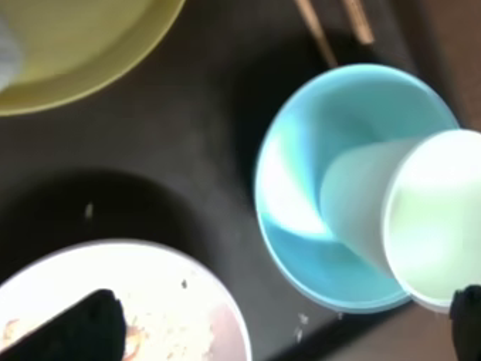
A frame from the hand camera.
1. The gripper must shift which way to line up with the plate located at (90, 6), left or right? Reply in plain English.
The side of the gripper that the plate located at (90, 6) is on is the left.
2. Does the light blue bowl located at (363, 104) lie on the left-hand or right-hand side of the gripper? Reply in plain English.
With the gripper as reference, the light blue bowl located at (363, 104) sits to the right.
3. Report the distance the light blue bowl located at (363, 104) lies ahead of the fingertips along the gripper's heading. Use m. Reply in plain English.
The remaining forward travel before the fingers are even with the light blue bowl located at (363, 104) is 0.170 m.
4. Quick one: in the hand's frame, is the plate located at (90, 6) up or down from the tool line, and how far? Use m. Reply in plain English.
The TCP, moving up or down in the end effector's frame to center on the plate located at (90, 6), needs to go 0.037 m up.
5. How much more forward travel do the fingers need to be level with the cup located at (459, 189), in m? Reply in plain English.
Counting only the direction the gripper points, the cup located at (459, 189) is ahead of the jaw tips by 0.117 m.
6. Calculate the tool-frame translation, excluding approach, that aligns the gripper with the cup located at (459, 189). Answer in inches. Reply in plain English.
Aligning the claw with the cup located at (459, 189) in the gripper's frame takes 3.3 in to the right and 1.6 in down.
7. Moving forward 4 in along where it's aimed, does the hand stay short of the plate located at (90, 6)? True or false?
true
